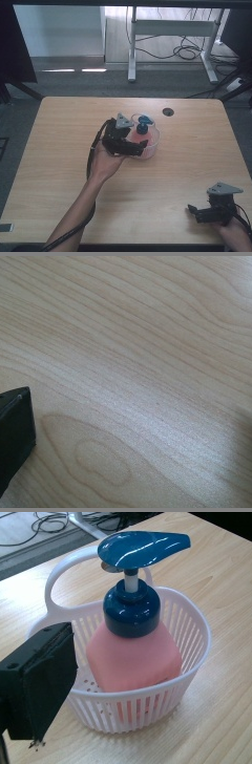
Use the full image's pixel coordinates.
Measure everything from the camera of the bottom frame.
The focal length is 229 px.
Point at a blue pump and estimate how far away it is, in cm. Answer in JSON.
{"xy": [144, 548], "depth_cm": 11.5}
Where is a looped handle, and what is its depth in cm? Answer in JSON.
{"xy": [58, 573], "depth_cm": 16.3}
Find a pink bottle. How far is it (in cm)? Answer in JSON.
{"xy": [133, 659], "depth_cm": 15.7}
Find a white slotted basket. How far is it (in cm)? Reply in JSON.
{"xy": [141, 691], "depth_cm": 14.8}
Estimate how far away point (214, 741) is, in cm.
22.0
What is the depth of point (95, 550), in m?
0.16
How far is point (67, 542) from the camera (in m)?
1.57
